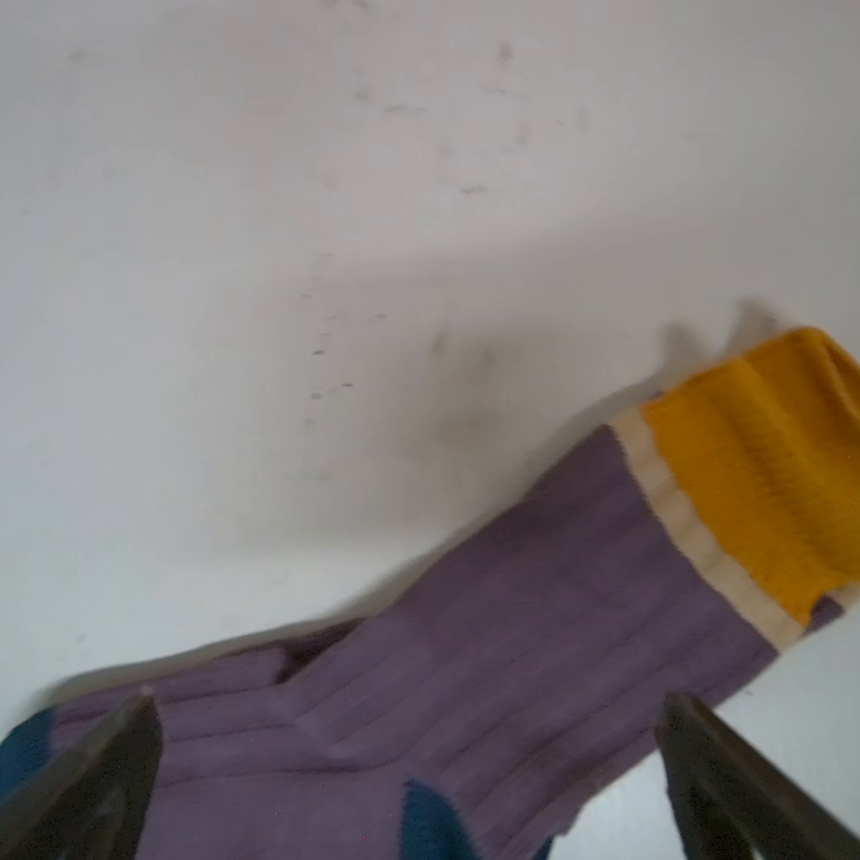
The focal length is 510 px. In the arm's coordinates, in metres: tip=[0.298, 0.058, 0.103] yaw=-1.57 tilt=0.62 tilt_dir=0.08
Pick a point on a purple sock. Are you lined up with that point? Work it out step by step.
Purple sock: pixel (449, 663)
Going straight down, the gripper lands at: (416, 632)
Gap right in the image ≈ 0.012 m
Gap up in the image ≈ -0.009 m
Image right, in the arm's axes = (cos(yaw), sin(yaw)) = (cos(-1.57), sin(-1.57)) = (0.001, -1.000)
Image up, in the arm's axes = (-sin(yaw), cos(yaw)) = (1.000, 0.001)
Move = gap right * image right + gap up * image up = 0.012 * (0.001, -1.000) + (-0.009) * (1.000, 0.001) = (-0.009, -0.012) m
Goal = tip + move = (0.298, 0.058) + (-0.009, -0.012) = (0.289, 0.046) m
Distance to move = sqrt((-0.009)^2 + (-0.012)^2) = 0.015 m
Lined up (within 0.02 m)? 0.015 < 0.02, so yes
